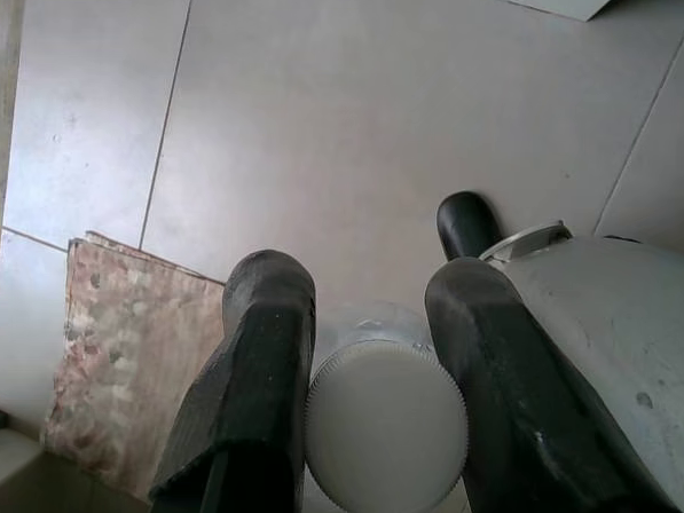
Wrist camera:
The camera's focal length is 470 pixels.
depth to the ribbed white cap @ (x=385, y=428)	71 millimeters
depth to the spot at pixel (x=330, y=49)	598 millimeters
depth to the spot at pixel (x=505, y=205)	600 millimeters
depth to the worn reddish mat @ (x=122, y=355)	763 millimeters
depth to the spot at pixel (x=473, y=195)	594 millimeters
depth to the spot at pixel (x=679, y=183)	559 millimeters
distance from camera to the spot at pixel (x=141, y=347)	753 millimeters
